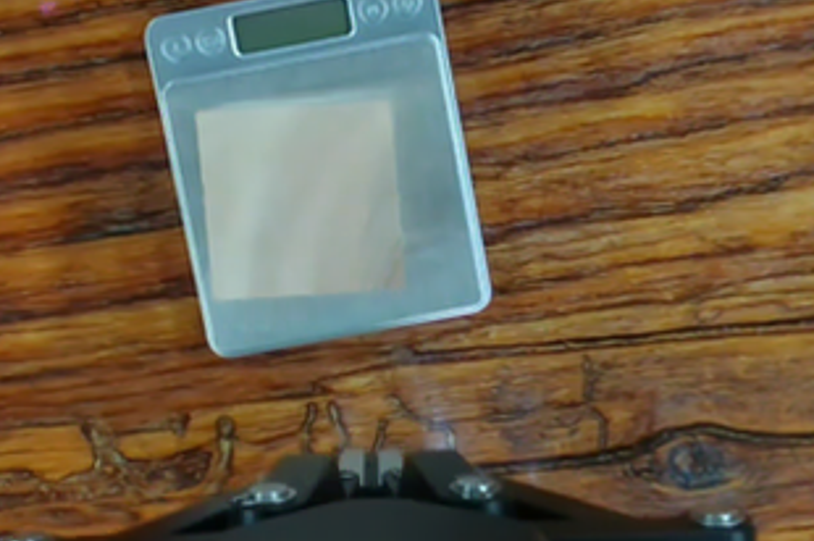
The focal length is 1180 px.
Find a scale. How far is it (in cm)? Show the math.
Location: (303, 74)
Endpoints: (176, 191), (460, 137)
Apparent size = sqrt((460 - 176)^2 + (191 - 137)^2) = 289 px
Real size ≈ 10.4 cm
Depth = focal length * real size / apparent size = 1180 * 10.4 / 289 = 42.5 cm
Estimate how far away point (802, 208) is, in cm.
43.5
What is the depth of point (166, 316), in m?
0.445
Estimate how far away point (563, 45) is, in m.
0.432
